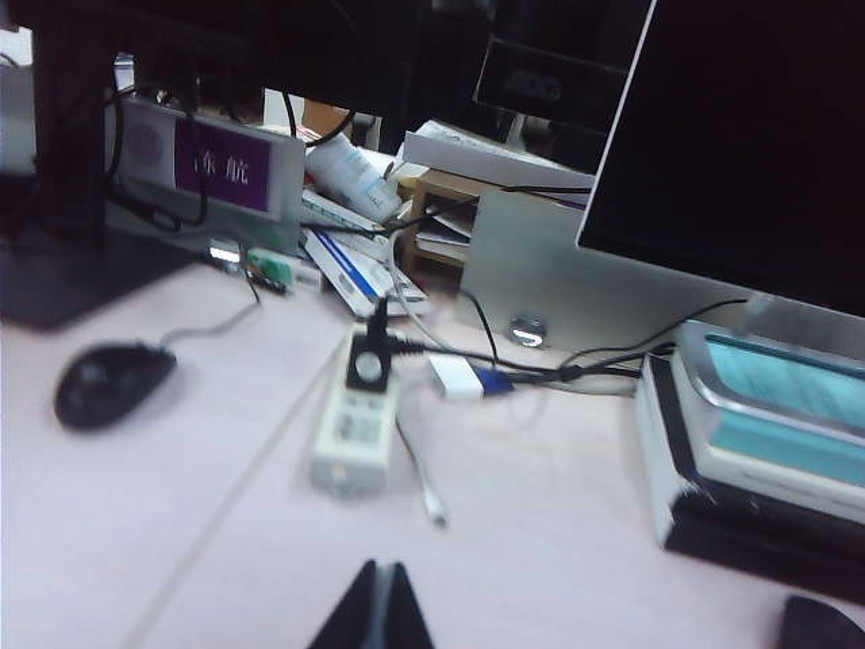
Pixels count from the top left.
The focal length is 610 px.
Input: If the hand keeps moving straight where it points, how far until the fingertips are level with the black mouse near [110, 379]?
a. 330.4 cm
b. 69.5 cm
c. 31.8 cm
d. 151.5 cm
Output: c
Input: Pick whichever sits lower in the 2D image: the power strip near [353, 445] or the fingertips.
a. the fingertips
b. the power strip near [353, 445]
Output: a
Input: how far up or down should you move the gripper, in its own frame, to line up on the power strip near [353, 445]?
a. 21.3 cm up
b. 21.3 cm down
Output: b
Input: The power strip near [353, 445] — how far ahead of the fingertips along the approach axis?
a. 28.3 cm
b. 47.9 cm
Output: a
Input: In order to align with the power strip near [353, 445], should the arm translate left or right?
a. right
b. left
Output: b
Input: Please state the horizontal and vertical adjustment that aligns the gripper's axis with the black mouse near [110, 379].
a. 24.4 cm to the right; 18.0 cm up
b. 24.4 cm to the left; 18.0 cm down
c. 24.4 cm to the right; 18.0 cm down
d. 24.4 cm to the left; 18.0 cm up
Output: b
